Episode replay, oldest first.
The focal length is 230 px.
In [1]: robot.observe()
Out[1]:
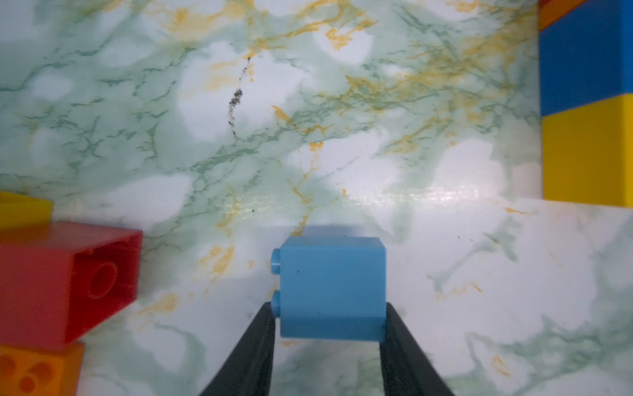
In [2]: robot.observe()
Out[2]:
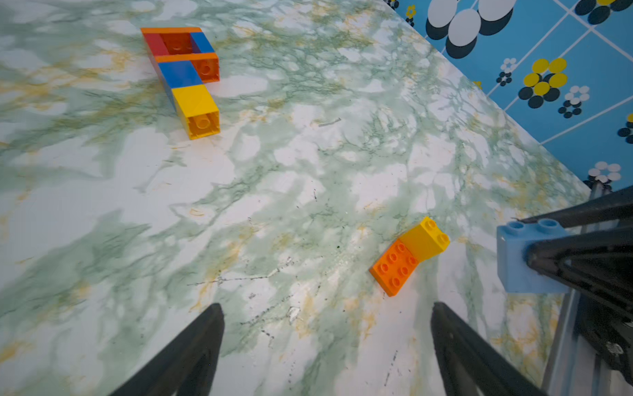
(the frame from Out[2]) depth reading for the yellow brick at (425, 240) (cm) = 23
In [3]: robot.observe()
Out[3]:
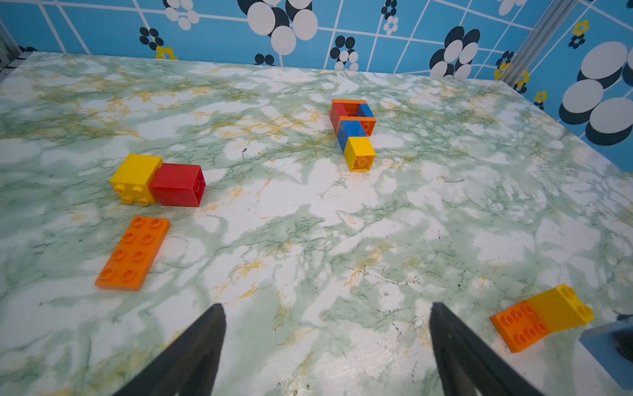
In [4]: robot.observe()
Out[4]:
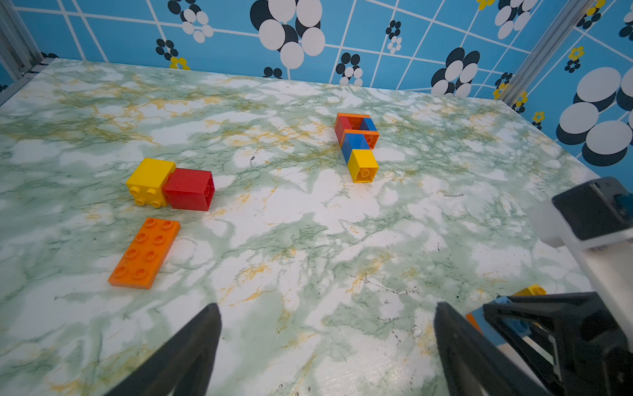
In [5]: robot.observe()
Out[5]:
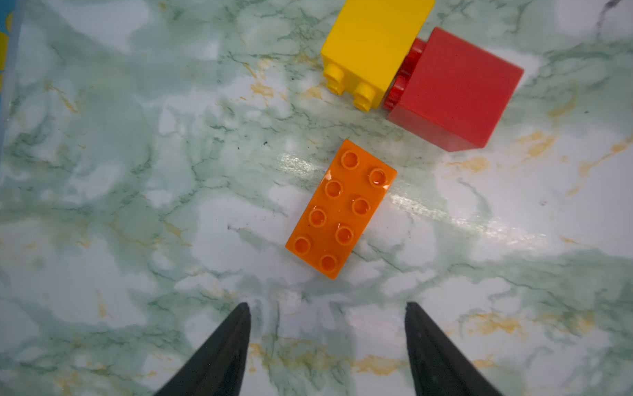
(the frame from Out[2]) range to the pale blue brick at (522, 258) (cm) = 14
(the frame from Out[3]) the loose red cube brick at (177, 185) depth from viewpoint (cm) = 25
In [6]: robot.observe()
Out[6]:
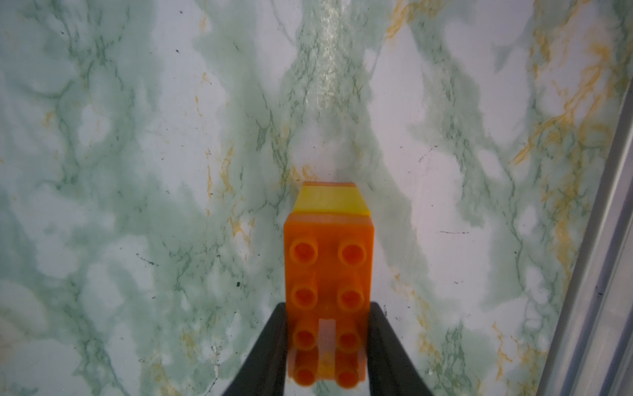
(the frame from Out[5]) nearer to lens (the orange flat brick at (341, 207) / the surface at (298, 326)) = orange flat brick at (341, 207)
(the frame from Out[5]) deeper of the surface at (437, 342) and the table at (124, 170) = table at (124, 170)
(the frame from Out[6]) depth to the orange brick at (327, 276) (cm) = 8
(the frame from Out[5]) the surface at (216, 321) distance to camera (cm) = 15
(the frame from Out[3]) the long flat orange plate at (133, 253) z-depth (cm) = 22
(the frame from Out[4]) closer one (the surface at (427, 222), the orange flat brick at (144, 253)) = orange flat brick at (144, 253)
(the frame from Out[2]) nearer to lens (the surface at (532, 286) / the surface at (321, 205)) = surface at (532, 286)
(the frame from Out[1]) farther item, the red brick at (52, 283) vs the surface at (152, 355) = surface at (152, 355)
